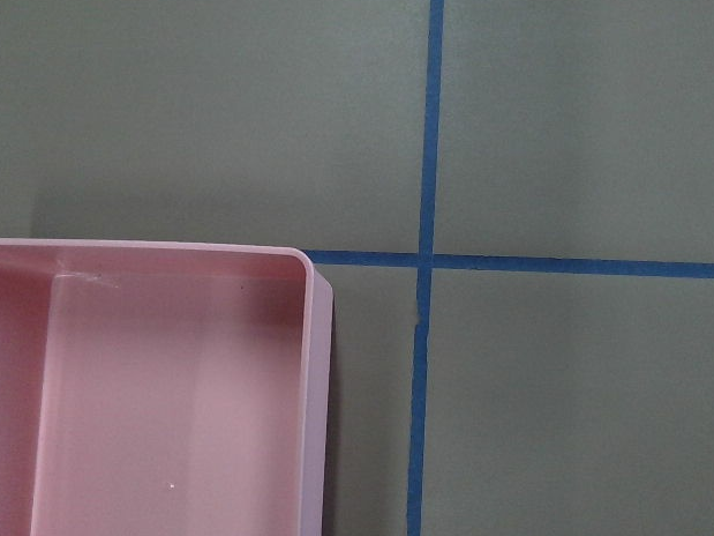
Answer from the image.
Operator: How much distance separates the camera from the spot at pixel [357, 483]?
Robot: That's 37.6 centimetres.
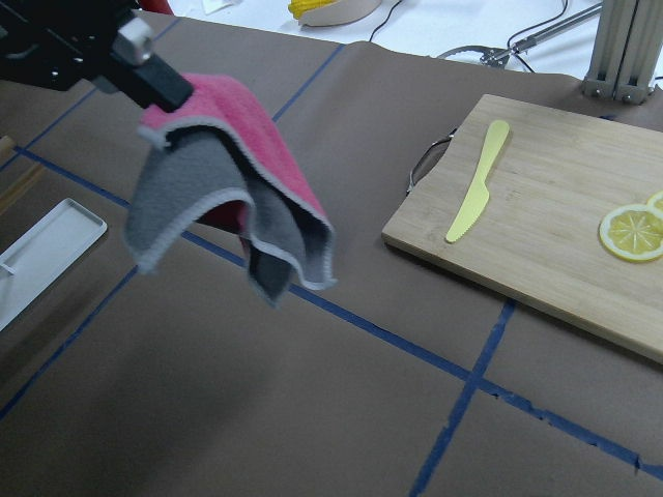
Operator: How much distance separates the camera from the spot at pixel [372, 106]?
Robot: That's 65.3 centimetres.
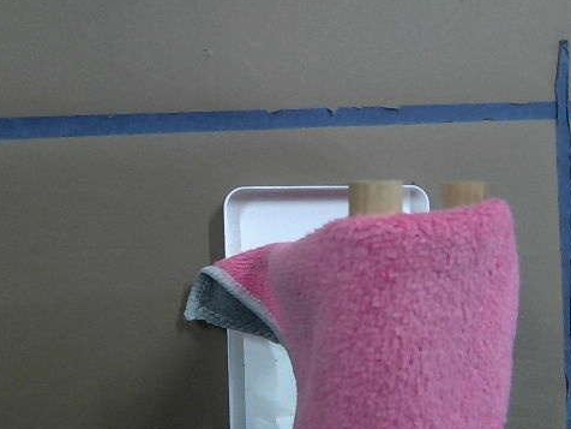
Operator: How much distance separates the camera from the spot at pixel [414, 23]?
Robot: That's 29.8 centimetres.
